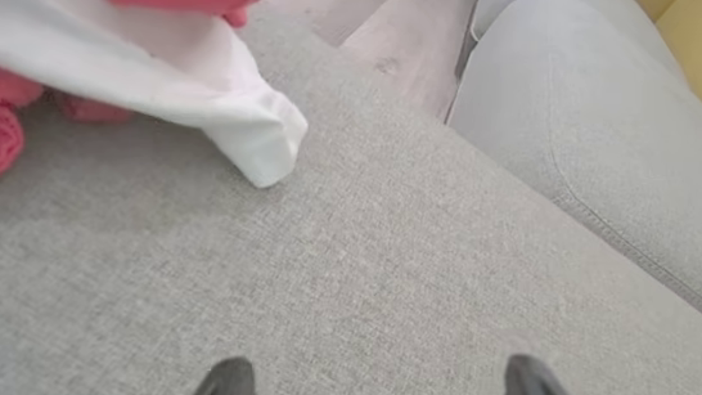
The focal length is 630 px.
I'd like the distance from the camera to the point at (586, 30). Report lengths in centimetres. 115.9 centimetres.
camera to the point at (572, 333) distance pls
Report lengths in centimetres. 26.7 centimetres.
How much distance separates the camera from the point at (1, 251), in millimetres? 156 millimetres.
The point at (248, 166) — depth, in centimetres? 22.0 centimetres.
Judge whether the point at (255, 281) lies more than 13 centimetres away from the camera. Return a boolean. True
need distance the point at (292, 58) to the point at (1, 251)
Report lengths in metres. 0.204 metres.
